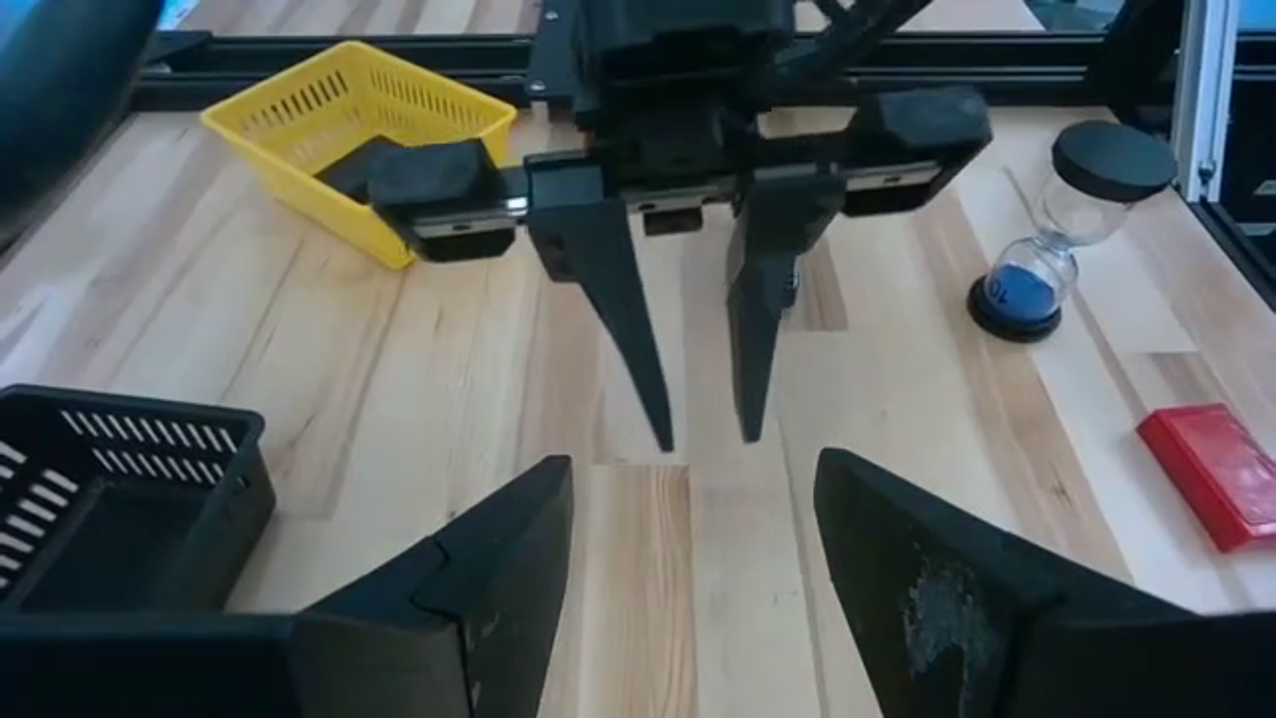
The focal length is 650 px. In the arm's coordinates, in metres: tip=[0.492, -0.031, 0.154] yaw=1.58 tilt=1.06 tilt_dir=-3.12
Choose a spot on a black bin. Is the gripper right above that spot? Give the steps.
Black bin: pixel (134, 479)
Spot straight below the gripper: (684, 712)
Offset right in the image ≈ -0.238 m
Offset up in the image ≈ 0.088 m
Image right, in the arm's axes = (cos(yaw), sin(yaw)) = (cos(1.58), sin(1.58)) = (-0.009, 1.000)
Image up, in the arm's axes = (-sin(yaw), cos(yaw)) = (-1.000, -0.009)
Move = offset right × image right + offset up × image up = -0.238 × (-0.009, 1.000) + 0.088 × (-1.000, -0.009) = (-0.086, -0.239) m
Goal = tip + move = (0.492, -0.031) + (-0.086, -0.239) = (0.406, -0.270) m
Length of the move = √((-0.086)² + (-0.239)²) = 0.254 m
Lined up (within 0.02 m)? 0.254 ≥ 0.02, so no
